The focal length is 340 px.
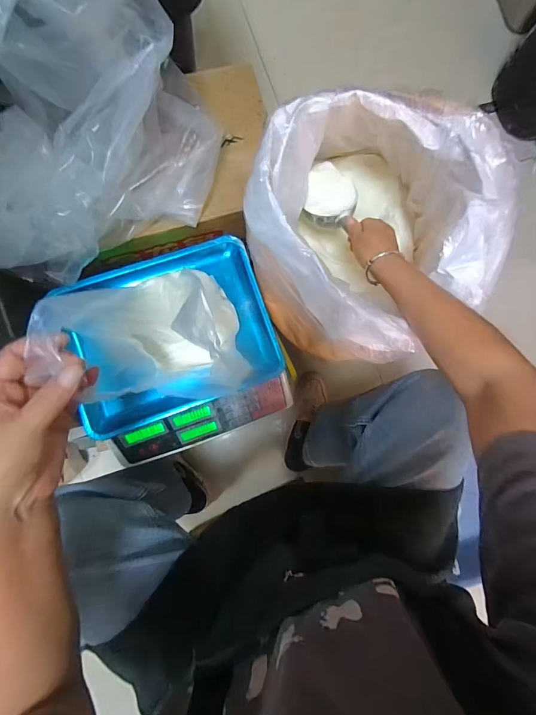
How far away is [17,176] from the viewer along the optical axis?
364 millimetres

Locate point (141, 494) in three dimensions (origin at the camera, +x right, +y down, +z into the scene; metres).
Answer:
(-0.188, 0.203, 0.511)

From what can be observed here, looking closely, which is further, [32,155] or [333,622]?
[32,155]

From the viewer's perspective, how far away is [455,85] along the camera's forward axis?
1070 mm

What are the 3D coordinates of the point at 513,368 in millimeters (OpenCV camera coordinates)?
(211, 9, 295)

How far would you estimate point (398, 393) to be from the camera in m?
0.552

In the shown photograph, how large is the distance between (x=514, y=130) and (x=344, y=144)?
0.754 m

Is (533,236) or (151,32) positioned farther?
(533,236)

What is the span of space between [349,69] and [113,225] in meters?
1.108

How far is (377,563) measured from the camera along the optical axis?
12.97 inches

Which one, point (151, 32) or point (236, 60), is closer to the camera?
point (151, 32)

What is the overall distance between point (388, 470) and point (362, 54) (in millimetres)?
1261

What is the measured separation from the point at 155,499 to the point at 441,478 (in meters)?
0.463

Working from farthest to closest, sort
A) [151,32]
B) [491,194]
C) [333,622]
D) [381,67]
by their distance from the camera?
1. [381,67]
2. [491,194]
3. [151,32]
4. [333,622]

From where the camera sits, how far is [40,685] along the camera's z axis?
0.280 m

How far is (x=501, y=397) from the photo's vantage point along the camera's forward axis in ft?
0.985

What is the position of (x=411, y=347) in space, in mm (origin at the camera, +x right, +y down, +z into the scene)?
(180, -12, 433)

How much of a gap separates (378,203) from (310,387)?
425mm

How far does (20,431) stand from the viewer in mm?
228

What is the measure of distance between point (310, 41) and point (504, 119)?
632 millimetres

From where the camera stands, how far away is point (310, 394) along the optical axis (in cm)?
83.8

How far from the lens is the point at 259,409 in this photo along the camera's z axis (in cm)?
53.7

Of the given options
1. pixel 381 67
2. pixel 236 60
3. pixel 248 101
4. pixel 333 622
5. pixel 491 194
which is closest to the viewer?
pixel 333 622
